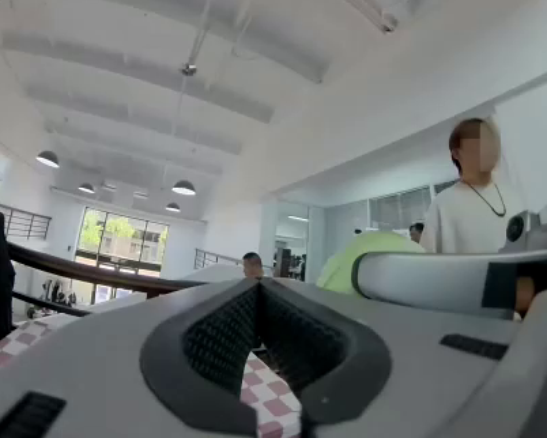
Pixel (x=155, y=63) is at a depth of 94 in.
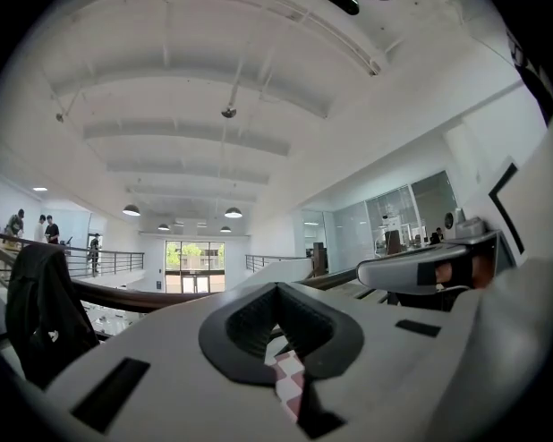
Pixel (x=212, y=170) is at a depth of 152 in.
